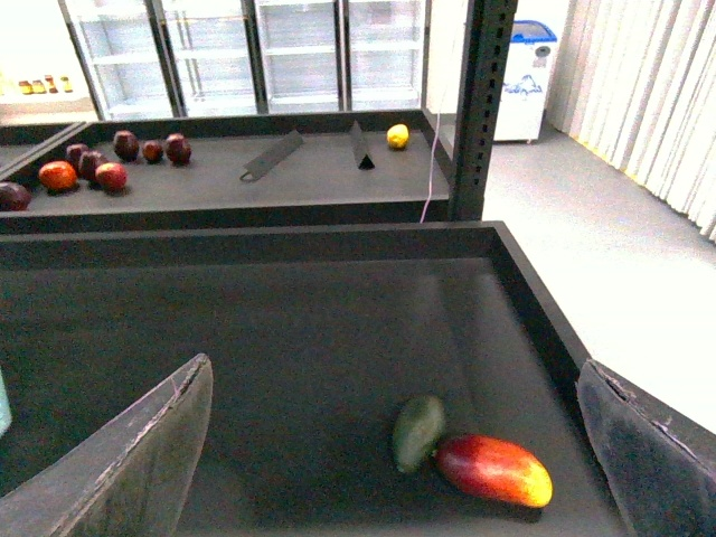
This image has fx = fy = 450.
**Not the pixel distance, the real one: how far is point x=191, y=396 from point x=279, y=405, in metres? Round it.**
0.54 m

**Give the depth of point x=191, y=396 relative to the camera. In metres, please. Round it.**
0.09 m

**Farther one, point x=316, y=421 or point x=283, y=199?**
Point x=283, y=199

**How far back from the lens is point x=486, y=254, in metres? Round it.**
0.90 m

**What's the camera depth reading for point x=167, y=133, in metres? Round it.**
1.57 m

